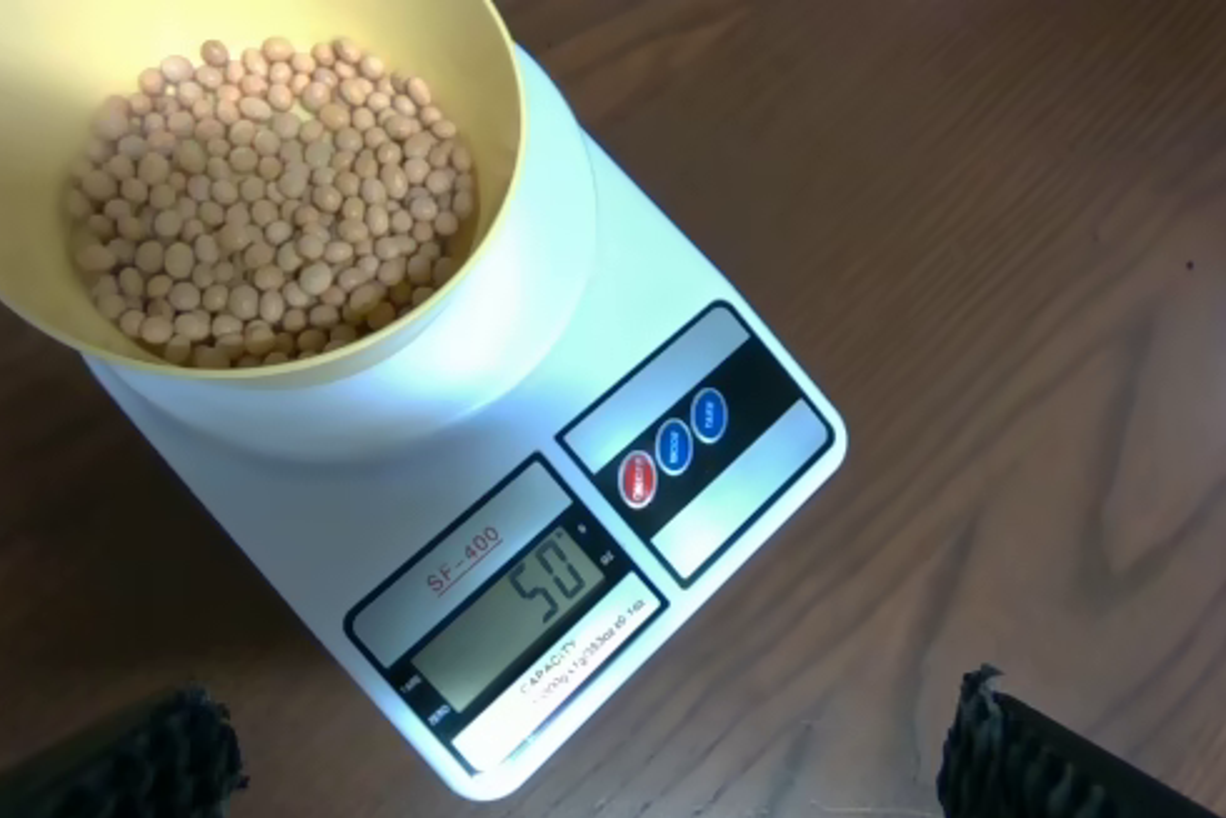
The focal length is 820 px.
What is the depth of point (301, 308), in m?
0.190
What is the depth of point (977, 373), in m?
0.277
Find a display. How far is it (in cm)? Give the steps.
Pixel: (549, 584)
Opposite edges: (434, 684), (583, 550)
Size in pixels = sqrt((583 - 434)**2 + (684 - 550)**2) = 200 px
Actual size ~ 5.1 cm
Depth = focal length * actual size / size in pixels = 820 * 5.1 / 200 = 20.9 cm
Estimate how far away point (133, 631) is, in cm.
21.3
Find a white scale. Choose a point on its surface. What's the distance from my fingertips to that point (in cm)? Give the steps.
Where the fingertips would meet: at (590, 740), depth ~ 9.5 cm
White scale: at (536, 479), depth ~ 22.1 cm
Ahead = object depth - fingertip depth = 22.1 - 9.5 = 12.6 cm
Right of the fingertips ~ -1.6 cm
Down from the fingertips ~ -2.7 cm
Distance = sqrt(ahead**2 + right**2 + down**2) = sqrt(12.6**2 + (-1.6)**2 + (-2.7)**2) = 13.0 cm
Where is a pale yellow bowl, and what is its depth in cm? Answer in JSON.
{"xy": [26, 61], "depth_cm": 17.0}
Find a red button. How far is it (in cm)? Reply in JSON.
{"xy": [636, 471], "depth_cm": 22.8}
